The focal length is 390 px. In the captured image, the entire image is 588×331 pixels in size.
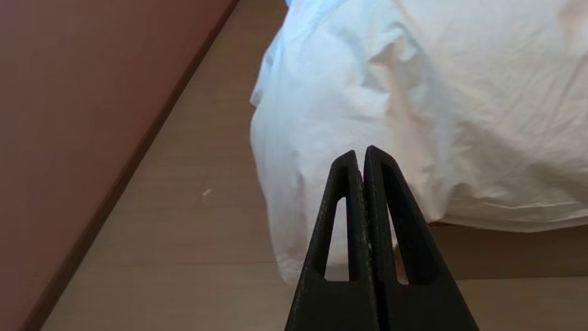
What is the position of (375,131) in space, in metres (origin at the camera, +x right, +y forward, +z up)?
(0.100, 0.480, 0.041)

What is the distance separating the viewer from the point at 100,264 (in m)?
1.068

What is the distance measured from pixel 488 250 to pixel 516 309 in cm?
14.2

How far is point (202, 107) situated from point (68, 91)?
0.563 m

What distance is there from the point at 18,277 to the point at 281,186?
71.3 centimetres

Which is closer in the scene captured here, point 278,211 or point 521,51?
point 521,51

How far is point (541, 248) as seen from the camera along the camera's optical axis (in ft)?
2.471

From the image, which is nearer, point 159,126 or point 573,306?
point 573,306

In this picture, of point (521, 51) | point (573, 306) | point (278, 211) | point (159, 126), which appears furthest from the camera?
point (159, 126)

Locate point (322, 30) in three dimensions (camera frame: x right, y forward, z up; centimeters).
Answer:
(4.0, 55.9, 18.8)

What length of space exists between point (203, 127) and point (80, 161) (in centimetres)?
46.0

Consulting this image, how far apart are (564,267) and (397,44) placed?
65.6 cm

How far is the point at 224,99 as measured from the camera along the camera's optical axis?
64.40 inches

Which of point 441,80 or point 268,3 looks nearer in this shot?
point 441,80

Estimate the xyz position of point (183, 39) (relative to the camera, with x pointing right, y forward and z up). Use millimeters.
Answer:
(-480, 1804, 552)

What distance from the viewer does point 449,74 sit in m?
0.460

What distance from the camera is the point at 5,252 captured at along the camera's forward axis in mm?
890

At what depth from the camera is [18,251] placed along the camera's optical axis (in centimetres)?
92.3

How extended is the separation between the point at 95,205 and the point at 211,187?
32.5cm

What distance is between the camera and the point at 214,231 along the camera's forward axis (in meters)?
1.093

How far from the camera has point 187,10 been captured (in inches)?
73.50

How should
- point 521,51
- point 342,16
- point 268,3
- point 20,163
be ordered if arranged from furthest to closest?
point 268,3 > point 20,163 > point 342,16 > point 521,51

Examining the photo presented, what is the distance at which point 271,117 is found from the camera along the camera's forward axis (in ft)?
1.984
